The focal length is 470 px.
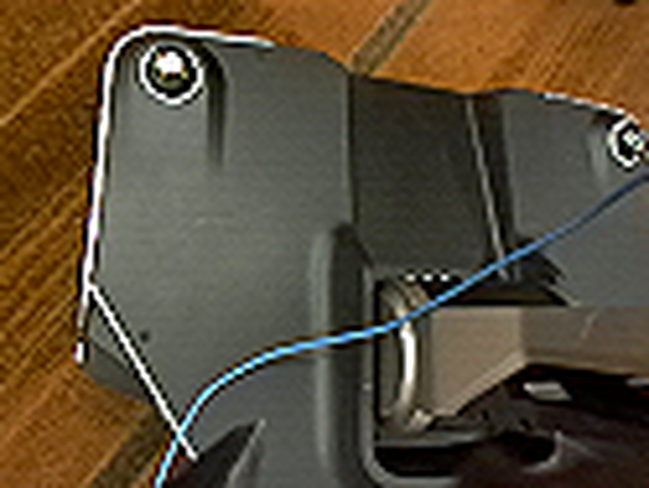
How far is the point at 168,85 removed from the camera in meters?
0.423

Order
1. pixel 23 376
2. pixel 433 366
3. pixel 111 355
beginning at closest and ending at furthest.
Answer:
pixel 433 366 < pixel 111 355 < pixel 23 376

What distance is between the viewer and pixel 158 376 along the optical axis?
36.9 centimetres

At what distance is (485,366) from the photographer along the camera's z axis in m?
0.302

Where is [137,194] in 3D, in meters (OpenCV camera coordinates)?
(-0.157, -0.042, 0.400)

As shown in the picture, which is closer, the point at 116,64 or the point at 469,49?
the point at 116,64

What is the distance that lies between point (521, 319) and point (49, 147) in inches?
25.51

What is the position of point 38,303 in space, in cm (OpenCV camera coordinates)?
(-38.2, 8.0, 63.8)

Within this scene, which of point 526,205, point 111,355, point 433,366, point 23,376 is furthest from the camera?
point 23,376

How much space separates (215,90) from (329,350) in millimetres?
257

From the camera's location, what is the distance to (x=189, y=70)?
43.2 centimetres

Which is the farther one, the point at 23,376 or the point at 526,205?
the point at 23,376

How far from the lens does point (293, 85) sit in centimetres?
46.4

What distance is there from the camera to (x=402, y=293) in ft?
1.262

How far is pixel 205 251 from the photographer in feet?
1.324

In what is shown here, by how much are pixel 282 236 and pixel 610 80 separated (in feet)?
3.022

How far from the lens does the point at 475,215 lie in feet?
1.766

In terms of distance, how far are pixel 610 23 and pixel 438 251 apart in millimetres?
848

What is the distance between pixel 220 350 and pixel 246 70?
26.3 centimetres

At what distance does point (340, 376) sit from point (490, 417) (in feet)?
0.408

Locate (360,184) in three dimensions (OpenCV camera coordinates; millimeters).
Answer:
(38, -63, 496)

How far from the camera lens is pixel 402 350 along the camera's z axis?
14.19 inches
